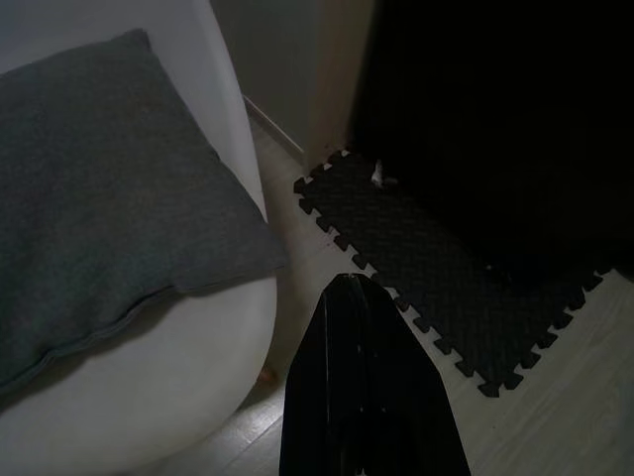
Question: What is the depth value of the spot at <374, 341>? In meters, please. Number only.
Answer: 0.078

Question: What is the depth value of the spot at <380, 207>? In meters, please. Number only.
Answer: 0.867

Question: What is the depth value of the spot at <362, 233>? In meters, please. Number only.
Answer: 0.837

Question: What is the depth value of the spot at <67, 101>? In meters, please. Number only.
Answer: 0.327

